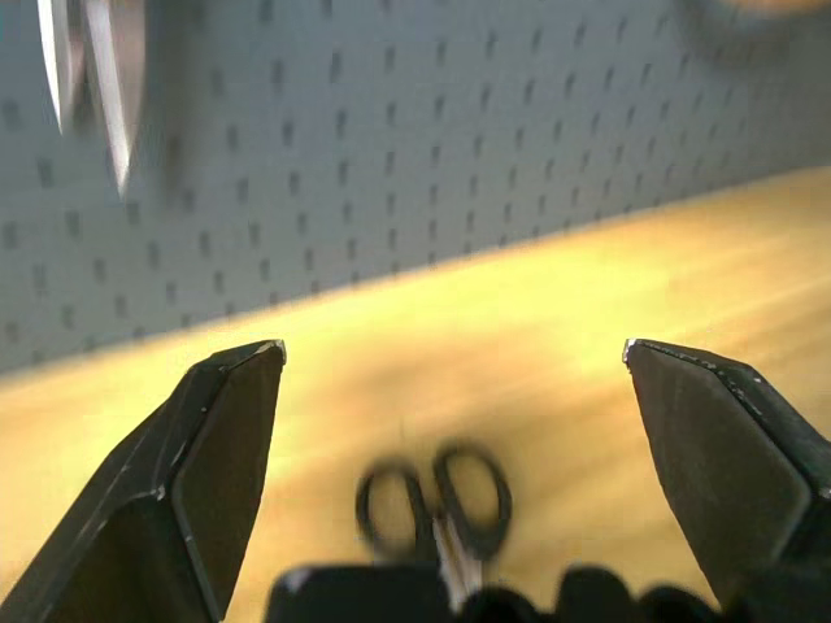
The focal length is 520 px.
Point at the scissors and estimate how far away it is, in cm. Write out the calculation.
Pixel: (429, 550)
Edges: (375, 463), (499, 549)
Size in pixels = sqrt((499 - 375)^2 + (549 - 463)^2) = 151 px
Real size ≈ 6.0 cm
Distance from the camera = focal length * real size / size in pixels = 520 * 6.0 / 151 = 20.7 cm
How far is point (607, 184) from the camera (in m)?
0.327
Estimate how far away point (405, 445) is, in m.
0.224
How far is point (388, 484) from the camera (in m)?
0.212
